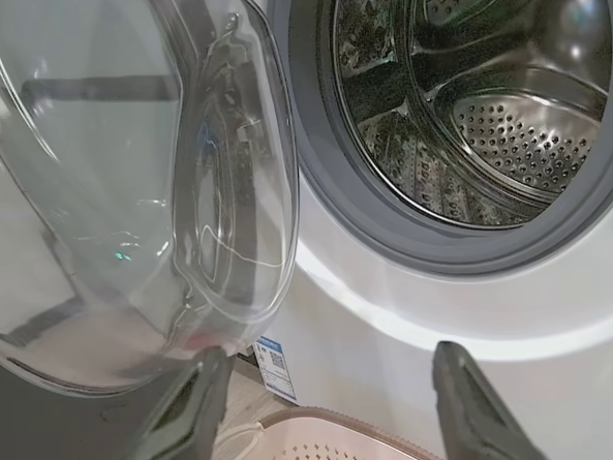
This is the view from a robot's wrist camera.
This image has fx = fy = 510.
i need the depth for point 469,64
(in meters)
Estimated at 0.746 m.
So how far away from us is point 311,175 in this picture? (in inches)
The depth is 20.6 in.
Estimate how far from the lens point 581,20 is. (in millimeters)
Depth: 662 mm.
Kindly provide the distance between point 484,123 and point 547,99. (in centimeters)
approx 8.9 cm
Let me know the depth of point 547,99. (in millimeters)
710 mm from the camera.
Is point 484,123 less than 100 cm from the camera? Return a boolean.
True
